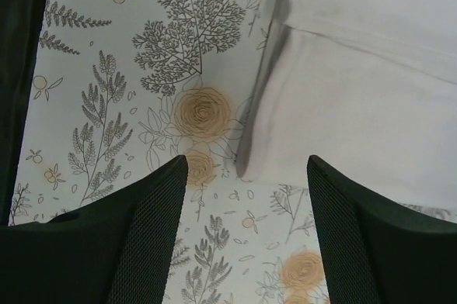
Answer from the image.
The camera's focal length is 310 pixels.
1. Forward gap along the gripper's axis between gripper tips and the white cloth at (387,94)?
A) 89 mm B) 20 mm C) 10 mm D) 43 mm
A)
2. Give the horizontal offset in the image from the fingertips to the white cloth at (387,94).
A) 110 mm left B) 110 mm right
B)
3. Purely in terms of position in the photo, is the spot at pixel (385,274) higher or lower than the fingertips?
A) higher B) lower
B)
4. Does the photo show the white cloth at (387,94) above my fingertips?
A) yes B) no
A)
